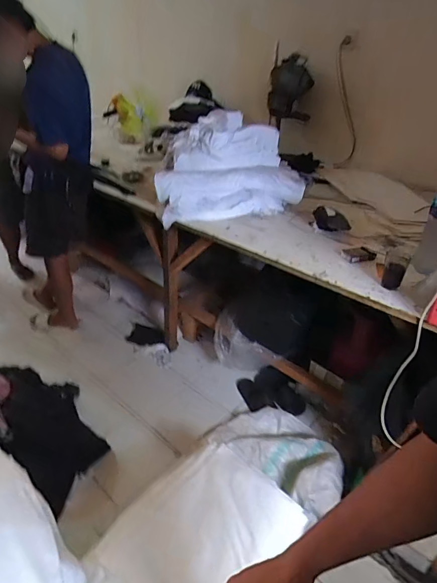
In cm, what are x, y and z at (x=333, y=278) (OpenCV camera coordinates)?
(34.2, -3.9, 115.2)

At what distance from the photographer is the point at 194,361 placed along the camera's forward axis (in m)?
2.052

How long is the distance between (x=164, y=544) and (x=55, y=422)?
72.7 centimetres

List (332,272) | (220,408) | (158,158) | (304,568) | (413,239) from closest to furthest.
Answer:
(304,568) < (332,272) < (413,239) < (220,408) < (158,158)

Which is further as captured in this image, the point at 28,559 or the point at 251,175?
the point at 251,175

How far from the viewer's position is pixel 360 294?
110.2cm

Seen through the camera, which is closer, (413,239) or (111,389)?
(413,239)

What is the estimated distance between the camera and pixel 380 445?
1219mm

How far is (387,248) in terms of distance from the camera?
51.43 inches

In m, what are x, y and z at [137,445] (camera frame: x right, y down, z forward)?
(-0.336, 0.638, 1.609)

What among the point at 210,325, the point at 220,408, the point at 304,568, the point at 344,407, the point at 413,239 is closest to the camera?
the point at 304,568

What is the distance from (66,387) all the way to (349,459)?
1313mm

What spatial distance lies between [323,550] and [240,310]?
52.33 inches

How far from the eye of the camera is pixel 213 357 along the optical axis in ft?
6.793

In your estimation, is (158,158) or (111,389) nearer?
(111,389)

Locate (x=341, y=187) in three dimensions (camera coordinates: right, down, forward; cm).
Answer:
(62.1, -52.5, 195.6)

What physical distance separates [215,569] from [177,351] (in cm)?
113.8

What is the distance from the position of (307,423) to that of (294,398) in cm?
19.6

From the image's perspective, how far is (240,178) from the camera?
5.176ft

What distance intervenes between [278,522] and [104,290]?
1858 millimetres

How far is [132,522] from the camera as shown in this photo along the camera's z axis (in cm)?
113.5

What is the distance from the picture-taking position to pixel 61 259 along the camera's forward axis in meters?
2.066

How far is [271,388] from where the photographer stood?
1.883m
